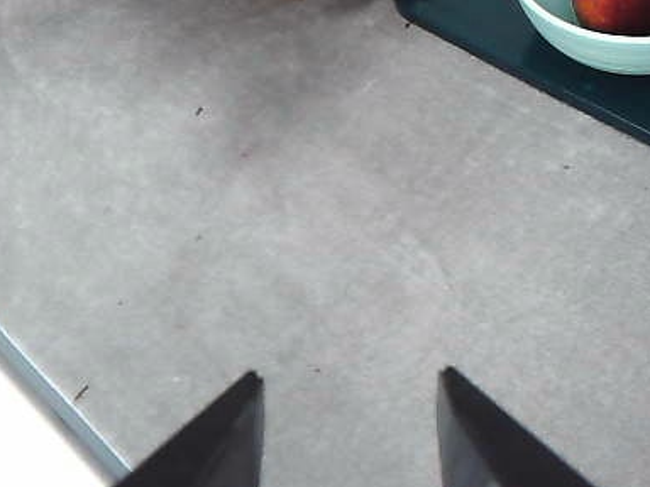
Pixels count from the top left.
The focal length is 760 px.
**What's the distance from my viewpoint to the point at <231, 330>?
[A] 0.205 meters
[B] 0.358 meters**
B

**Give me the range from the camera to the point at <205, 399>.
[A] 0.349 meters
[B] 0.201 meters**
A

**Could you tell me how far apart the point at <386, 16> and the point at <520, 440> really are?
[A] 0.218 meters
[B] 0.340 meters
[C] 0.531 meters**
B

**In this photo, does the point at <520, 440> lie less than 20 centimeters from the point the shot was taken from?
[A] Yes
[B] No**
A

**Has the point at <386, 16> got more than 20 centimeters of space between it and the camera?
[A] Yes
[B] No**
A

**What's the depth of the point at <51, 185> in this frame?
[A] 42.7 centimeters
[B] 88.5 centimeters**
A

